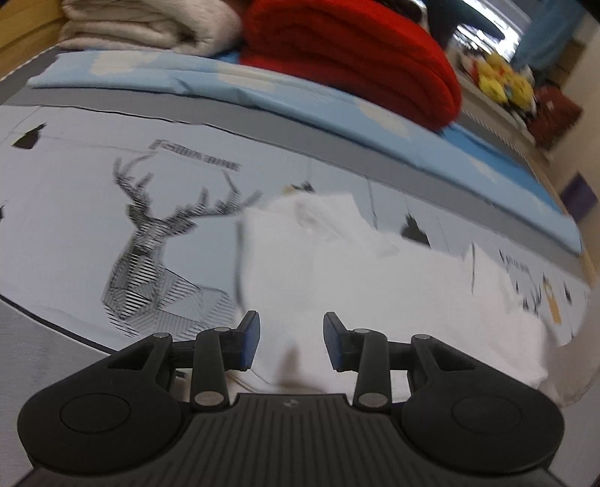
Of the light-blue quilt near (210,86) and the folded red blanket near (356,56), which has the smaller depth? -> The light-blue quilt is closest.
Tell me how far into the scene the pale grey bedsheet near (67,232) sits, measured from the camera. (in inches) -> Roughly 9 inches.
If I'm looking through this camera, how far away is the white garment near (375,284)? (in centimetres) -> 31 centimetres or so.
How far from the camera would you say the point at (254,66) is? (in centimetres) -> About 52 centimetres.
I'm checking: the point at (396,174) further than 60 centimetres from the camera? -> no
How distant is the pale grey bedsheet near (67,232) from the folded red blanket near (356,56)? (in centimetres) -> Approximately 62 centimetres.
